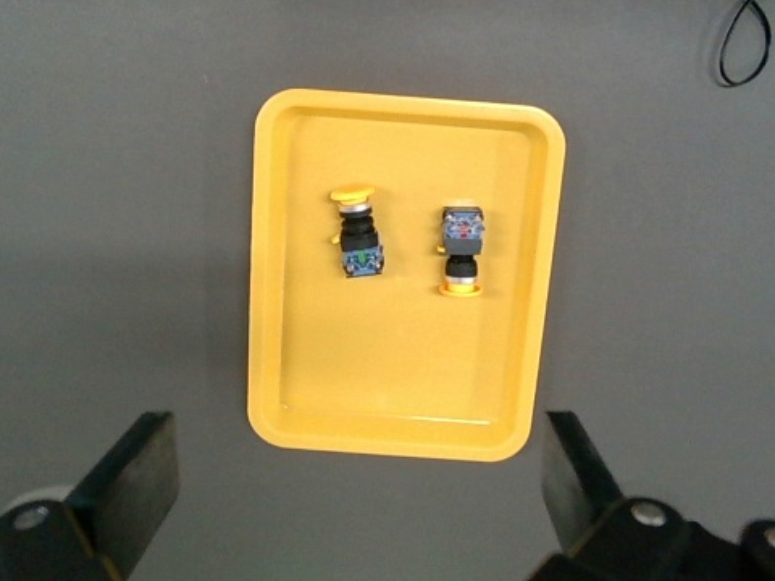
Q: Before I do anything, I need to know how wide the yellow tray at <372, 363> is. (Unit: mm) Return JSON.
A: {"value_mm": 265}
